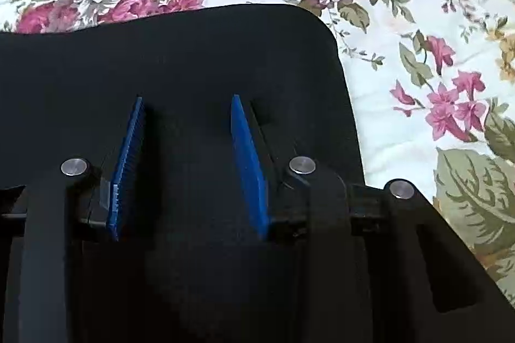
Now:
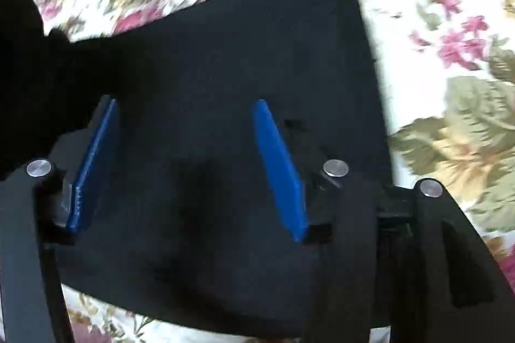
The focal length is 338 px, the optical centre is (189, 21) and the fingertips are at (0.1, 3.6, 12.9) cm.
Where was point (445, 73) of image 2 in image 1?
[436, 144]
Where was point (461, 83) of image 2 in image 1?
[457, 160]
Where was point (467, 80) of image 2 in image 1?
[463, 156]
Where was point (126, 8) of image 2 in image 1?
out of view
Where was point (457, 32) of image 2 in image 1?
[448, 90]
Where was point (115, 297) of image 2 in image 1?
out of view
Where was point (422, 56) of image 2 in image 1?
[410, 119]
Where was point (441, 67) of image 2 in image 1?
[432, 136]
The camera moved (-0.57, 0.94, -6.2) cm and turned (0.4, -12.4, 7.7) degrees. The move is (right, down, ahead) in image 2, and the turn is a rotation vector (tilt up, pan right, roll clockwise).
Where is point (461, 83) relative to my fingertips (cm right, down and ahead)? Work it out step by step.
Same point in image 1: (457, 160)
Lens distortion: too large to triangulate
Estimated depth ~ 13.4 cm
Right of the camera ~ 14.6 cm
Down from the camera ~ 3.3 cm
From the fingertips = (right, down, depth) - fingertips = (14.6, 3.3, 13.4) - (0.1, 3.6, 12.9) = (14.5, -0.3, 0.5) cm
Between the fingers? no
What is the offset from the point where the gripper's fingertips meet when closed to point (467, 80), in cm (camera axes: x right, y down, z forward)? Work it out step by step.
Same point in image 1: (463, 156)
Lens distortion: too large to triangulate
Estimated depth ~ 13.3 cm
Right of the camera ~ 14.9 cm
Down from the camera ~ 3.2 cm
From the fingertips = (right, down, depth) - fingertips = (14.9, 3.2, 13.3) - (0.1, 3.6, 12.9) = (14.8, -0.4, 0.4) cm
Between the fingers? no
